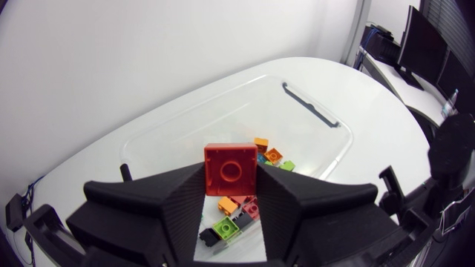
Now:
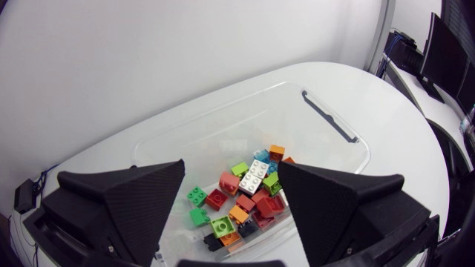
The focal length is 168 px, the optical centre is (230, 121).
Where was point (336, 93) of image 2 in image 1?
[314, 86]
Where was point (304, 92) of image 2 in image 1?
[284, 83]
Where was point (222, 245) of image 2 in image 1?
[218, 239]
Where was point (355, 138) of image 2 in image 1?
[337, 123]
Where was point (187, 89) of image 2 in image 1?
[167, 89]
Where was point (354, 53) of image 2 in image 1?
[330, 47]
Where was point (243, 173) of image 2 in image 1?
hidden
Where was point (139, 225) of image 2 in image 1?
on the gripper
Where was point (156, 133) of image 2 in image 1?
[144, 130]
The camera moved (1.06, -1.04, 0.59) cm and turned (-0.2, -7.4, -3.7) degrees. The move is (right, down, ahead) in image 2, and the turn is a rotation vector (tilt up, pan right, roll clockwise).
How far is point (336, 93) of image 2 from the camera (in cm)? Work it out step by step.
Same point in image 1: (314, 86)
Lens distortion: too large to triangulate
Depth by eye ~ 50.8 cm
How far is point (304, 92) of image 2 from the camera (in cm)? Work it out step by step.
Same point in image 1: (284, 83)
Lens distortion: too large to triangulate
Depth by eye ~ 25.7 cm
